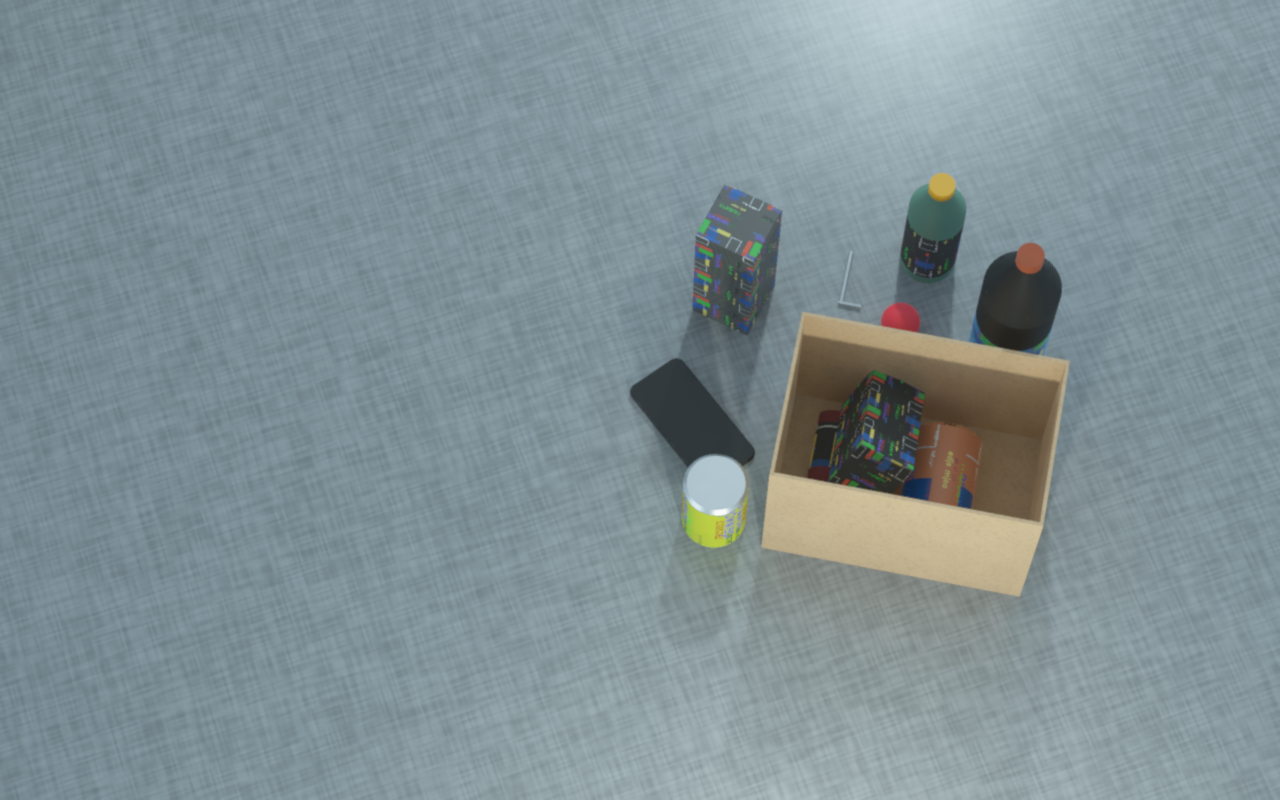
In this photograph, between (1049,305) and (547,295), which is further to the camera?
(547,295)

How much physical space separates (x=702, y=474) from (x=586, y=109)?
555 mm

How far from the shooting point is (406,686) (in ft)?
11.623

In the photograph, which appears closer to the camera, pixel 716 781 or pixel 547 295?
pixel 716 781

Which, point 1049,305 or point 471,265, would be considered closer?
point 1049,305

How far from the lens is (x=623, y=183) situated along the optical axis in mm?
3800

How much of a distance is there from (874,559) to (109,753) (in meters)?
0.888

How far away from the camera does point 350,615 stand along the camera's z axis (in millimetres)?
3576

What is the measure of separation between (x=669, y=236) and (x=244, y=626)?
2.276 ft

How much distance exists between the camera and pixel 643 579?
11.797ft

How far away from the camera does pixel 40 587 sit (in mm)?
3588

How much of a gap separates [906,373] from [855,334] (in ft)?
0.331

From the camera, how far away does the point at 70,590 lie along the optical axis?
11.768 feet

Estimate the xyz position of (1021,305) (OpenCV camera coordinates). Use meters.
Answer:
(0.420, -0.104, 3.458)

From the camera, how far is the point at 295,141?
3.821 metres

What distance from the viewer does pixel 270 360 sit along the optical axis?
370.4 centimetres

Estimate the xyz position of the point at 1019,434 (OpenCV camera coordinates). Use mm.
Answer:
(442, 40, 3663)
